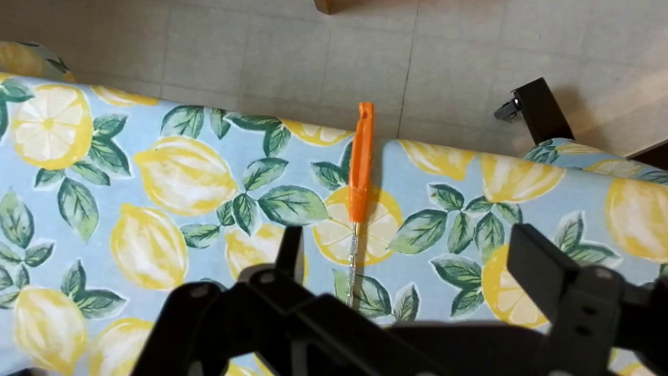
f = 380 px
Q1. Give me the depth of pixel (312, 34). Use millimeters.
A1. About 1074 mm.

Q2. Less than 500 mm from the camera: is that where pixel (336, 126) is?
A2. No.

Q3. In terms of distance to the camera, which is greater: pixel (571, 216) or pixel (298, 91)?
A3. Pixel (298, 91).

Q4. What's the depth of pixel (438, 58) in this frame (millimeters)?
A4. About 1063 mm.

